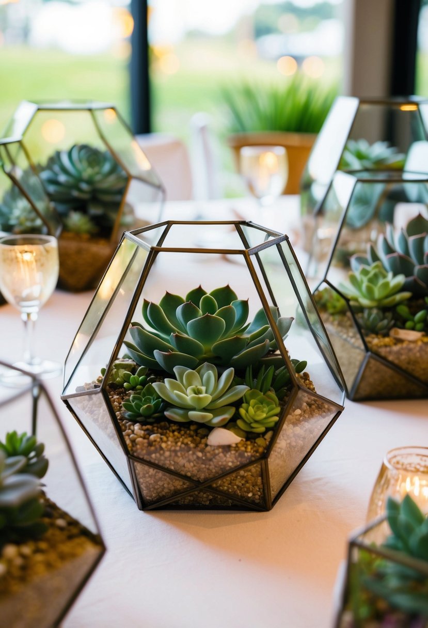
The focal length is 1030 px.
For the wine glass @ (264, 171) and the hexagonal glass terrarium @ (204, 366), whose distance to the camera is larger? Use a full sentence.

Of the wine glass @ (264, 171) and the hexagonal glass terrarium @ (204, 366), the one farther from the camera is the wine glass.

The brass terrarium frame @ (279, 341) farther than the spot at (38, 403) by? Use a full sentence.

The depth of the brass terrarium frame @ (279, 341) exceeds that of the spot at (38, 403) by 10.5 centimetres.

how far between the wine glass @ (264, 171) and the brass terrarium frame @ (279, 341)
Use a full sentence.

A straight line from the wine glass @ (264, 171) to the brass terrarium frame @ (279, 341) would be 72.5 centimetres long.

So how far away from us is the green succulent @ (203, 331) in this picture? Use a full sentence.

In camera coordinates, the green succulent @ (203, 331) has a depth of 78.0 centimetres.

The spot at (310, 329) is less than 200 centimetres from camera, true? Yes or no?

yes

The green succulent @ (203, 331) is how far from the spot at (38, 403)? Use a full sentence.

The distance from the spot at (38, 403) to the green succulent @ (203, 331) is 17.4 centimetres.

I want to know how far the spot at (143, 400) is from the camera. Use a full sentence.

Looking through the camera, the spot at (143, 400) is about 77.0 centimetres away.

What depth would a depth sensor at the camera report for the spot at (25, 422)? Use a full sentence.

From where the picture was taken, the spot at (25, 422) is about 65.5 centimetres away.

